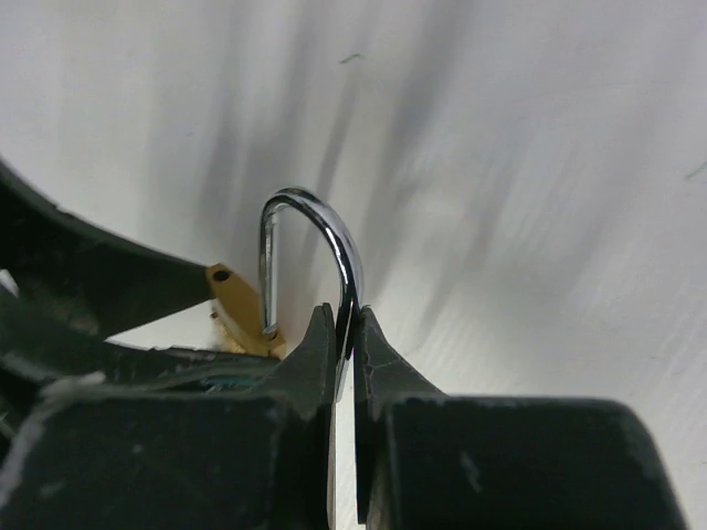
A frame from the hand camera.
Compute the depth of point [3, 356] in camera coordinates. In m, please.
About 0.080 m.
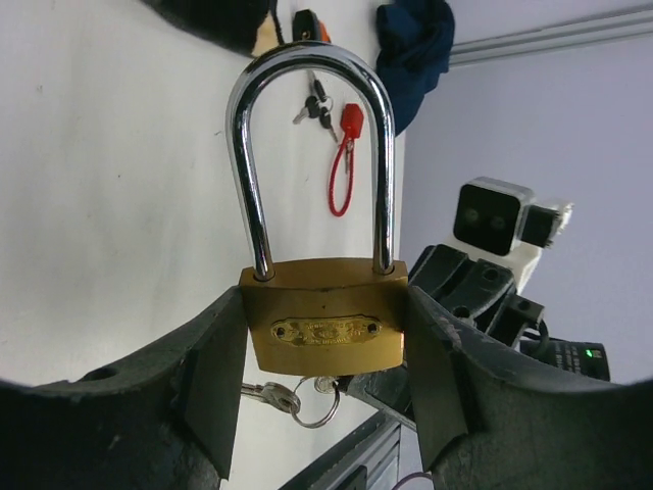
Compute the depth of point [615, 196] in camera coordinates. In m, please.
About 0.658 m.
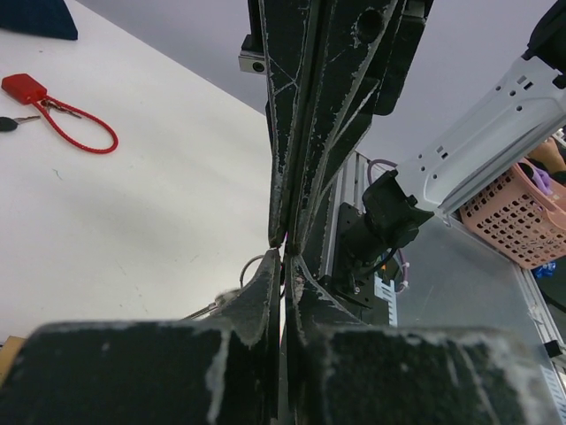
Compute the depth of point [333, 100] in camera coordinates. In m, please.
About 0.111 m.
